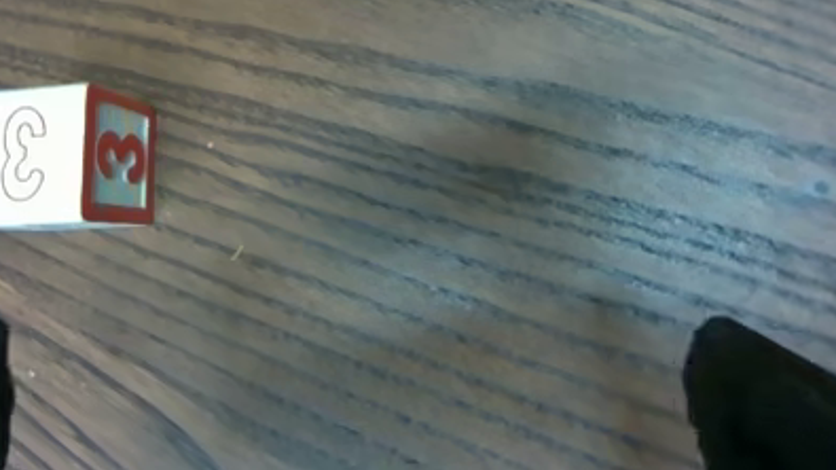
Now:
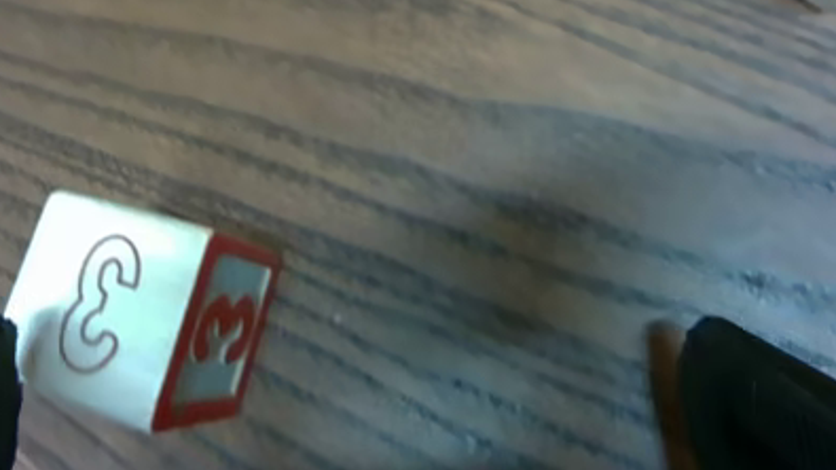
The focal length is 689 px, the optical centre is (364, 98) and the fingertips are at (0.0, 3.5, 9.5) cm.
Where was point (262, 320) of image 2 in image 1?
[151, 151]
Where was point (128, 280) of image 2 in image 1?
[38, 133]
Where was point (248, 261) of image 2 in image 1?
[126, 107]
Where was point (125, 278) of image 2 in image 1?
[36, 132]
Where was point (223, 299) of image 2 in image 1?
[111, 134]
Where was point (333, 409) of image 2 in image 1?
[212, 207]
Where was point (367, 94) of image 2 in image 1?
out of view
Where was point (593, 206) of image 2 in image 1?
[383, 44]
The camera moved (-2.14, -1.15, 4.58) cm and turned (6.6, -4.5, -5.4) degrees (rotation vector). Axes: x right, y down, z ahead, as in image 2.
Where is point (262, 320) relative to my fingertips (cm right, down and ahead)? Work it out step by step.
In image 1: (151, 151)
Lens distortion: small
Without the rotation = (151, 151) rotated by (-6.6, 4.5, 5.4) degrees = (199, 212)
Parallax in y = 212 − 320 = -108 px
Pixels from centre = 212 − 98 = 114 px
Depth = (focal length × move down − pixels from centre × move ahead) ÷ parallax = (689 × (-1.15) − 114 × 4.58) ÷ (-108) = (-792.35 − 522.12) ÷ (-108) = -1314.47 ÷ (-108) = 12.2 cm
Right of the camera = (x − centre x) × depth ÷ focal length = (262 − 364) × 12.2 ÷ 689 = -1.8 cm
Down from the camera = (y − centre y) × depth ÷ focal length = (320 − 98) × 12.2 ÷ 689 = 3.9 cm
From the fingertips = (right, down, depth) − fingertips = (-1.8, 3.9, 12.2) − (0.0, 3.5, 9.5) = (-1.8, 0.4, 2.7) cm
Is that point where the fingertips would close? no
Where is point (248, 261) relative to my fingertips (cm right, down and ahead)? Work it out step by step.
In image 1: (126, 107)
Lens distortion: small
Without the rotation = (126, 107) rotated by (-6.6, 4.5, 5.4) degrees = (180, 166)
Parallax in y = 166 − 261 = -95 px
Pixels from centre = 166 − 98 = 68 px
Depth = (focal length × move down − pixels from centre × move ahead) ÷ parallax = (689 × (-1.15) − 68 × 4.58) ÷ (-95) = (-792.35 − 311.44) ÷ (-95) = -1103.79 ÷ (-95) = 11.6 cm
Right of the camera = (x − centre x) × depth ÷ focal length = (248 − 364) × 11.6 ÷ 689 = -2.0 cm
Down from the camera = (y − centre y) × depth ÷ focal length = (261 − 98) × 11.6 ÷ 689 = 2.7 cm
From the fingertips = (right, down, depth) − fingertips = (-2.0, 2.7, 11.6) − (0.0, 3.5, 9.5) = (-2.0, -0.8, 2.1) cm
Is that point where the fingertips would close? no
